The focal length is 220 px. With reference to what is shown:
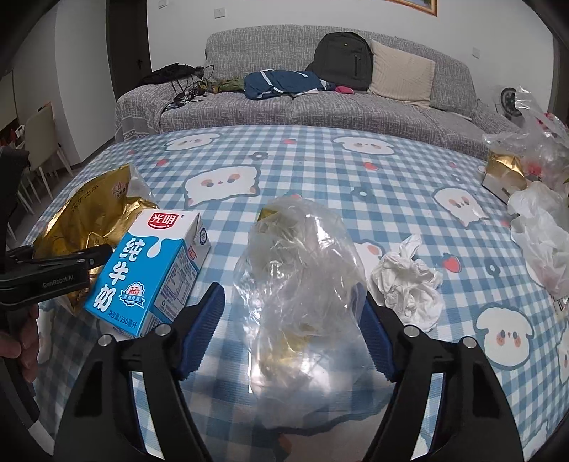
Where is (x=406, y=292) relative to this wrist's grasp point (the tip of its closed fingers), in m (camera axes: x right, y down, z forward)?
(0.080, 0.006, 0.004)

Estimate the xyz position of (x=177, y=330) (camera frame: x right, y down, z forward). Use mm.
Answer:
(-43, 38, 70)

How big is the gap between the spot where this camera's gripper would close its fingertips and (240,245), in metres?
0.086

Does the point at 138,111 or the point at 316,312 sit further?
the point at 138,111

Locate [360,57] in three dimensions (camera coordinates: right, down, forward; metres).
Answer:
(0.419, -1.028, 0.945)

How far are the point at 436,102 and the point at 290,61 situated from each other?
3.178 feet

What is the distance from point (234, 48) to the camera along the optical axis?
102.6cm

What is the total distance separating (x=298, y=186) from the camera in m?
0.262

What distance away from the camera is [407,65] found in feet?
2.896

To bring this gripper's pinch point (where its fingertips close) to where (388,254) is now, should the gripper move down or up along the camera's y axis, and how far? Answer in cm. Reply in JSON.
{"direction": "up", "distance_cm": 1.9}

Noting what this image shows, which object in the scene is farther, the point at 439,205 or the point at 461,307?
the point at 439,205

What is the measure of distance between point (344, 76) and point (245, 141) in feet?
3.329

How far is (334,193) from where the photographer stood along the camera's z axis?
0.830ft

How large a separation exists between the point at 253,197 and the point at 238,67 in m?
1.326

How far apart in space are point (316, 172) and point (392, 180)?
0.109 metres

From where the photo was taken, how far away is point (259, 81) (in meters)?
0.887

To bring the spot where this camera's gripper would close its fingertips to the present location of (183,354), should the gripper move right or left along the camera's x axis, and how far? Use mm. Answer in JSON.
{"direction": "left", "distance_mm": 38}

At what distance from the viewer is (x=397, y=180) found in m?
0.281

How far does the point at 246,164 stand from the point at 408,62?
1323 mm

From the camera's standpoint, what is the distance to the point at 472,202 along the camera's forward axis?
0.254 meters

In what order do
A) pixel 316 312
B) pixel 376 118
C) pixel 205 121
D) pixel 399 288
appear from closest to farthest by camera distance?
1. pixel 316 312
2. pixel 399 288
3. pixel 376 118
4. pixel 205 121

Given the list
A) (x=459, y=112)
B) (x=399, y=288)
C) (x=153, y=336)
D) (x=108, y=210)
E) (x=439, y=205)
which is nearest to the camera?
(x=153, y=336)

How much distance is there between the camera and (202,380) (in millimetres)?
114

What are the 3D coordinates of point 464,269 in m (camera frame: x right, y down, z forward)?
(0.182, 0.040, 0.172)

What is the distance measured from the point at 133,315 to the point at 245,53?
1.522 meters

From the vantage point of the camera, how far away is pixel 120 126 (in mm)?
778

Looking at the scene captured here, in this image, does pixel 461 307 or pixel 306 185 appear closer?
pixel 461 307
